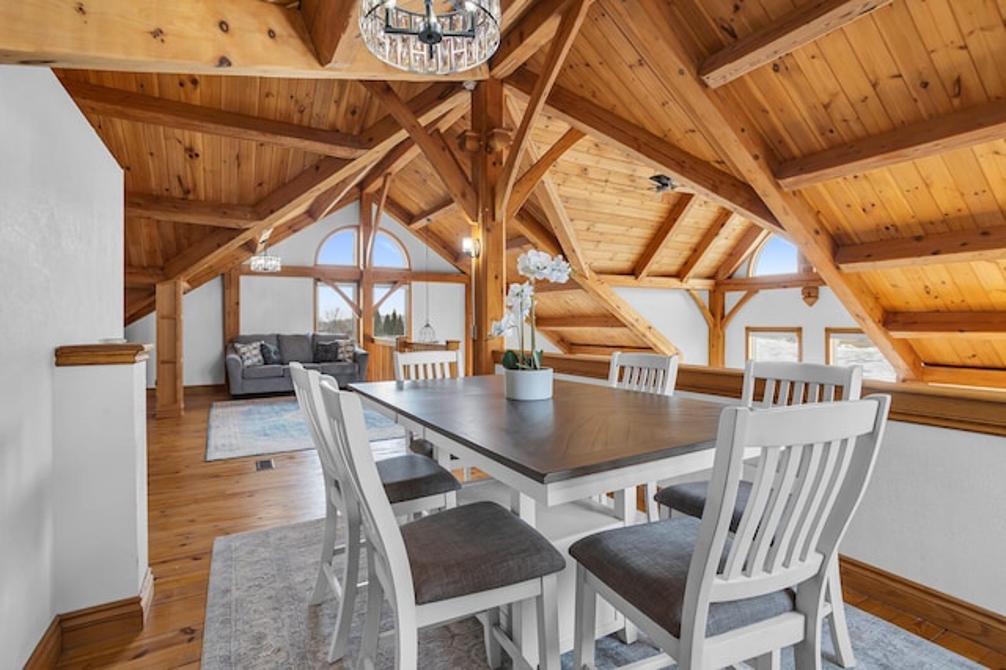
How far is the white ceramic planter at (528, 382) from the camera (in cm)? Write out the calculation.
Edge pixels: (504, 384), (553, 384)
True size: about 19.5 cm
Size in the image = 553 - 504 = 49 px
Focal length: about 510 px
Distance = focal length * true size / size in the image = 510 * 19.5 / 49 = 203.0 cm
